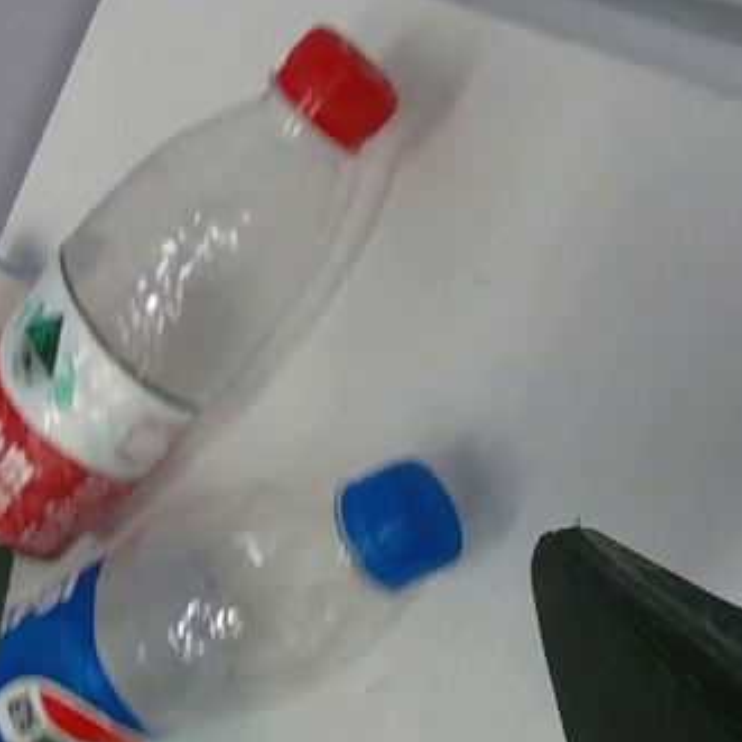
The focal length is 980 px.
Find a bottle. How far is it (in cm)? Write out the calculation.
Location: (232, 604)
Opposite edges: (166, 520), (236, 709)
Span in the image = √((236 − 166)² + (709 − 520)²) = 202 px
Actual span ≈ 5.8 cm
Distance from the camera = focal length × actual span / span in the image = 980 × 5.8 / 202 = 28.1 cm
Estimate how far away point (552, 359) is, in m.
0.251
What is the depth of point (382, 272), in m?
0.282
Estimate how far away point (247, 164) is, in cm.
26.7
